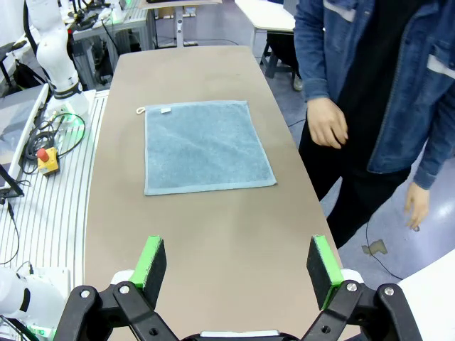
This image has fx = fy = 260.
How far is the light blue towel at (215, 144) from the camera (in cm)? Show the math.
Physical size ≈ 33.2 cm
Edges: (145, 151), (259, 141)
Size in pixels = √((259 − 145)² + (151 − 141)²) = 114 px
Distance from the camera = focal length × physical size ÷ size in pixels = 260 × 33.2 ÷ 114 = 75.7 cm
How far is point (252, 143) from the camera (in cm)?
74.7
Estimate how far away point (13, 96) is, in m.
0.95
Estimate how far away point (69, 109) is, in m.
0.90
